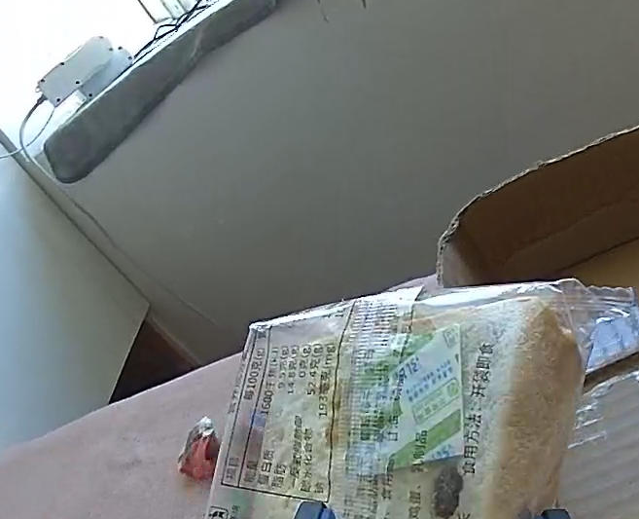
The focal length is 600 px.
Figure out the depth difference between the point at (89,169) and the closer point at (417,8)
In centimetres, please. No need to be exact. 19 centimeters
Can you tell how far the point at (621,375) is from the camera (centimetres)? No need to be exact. 24 centimeters
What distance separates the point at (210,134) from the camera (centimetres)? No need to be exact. 76 centimeters
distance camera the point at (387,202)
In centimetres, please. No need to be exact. 77 centimeters
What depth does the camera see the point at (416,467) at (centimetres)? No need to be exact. 11 centimeters
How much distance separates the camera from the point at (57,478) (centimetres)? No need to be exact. 48 centimeters
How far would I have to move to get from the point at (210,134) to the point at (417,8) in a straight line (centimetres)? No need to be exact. 30 centimeters
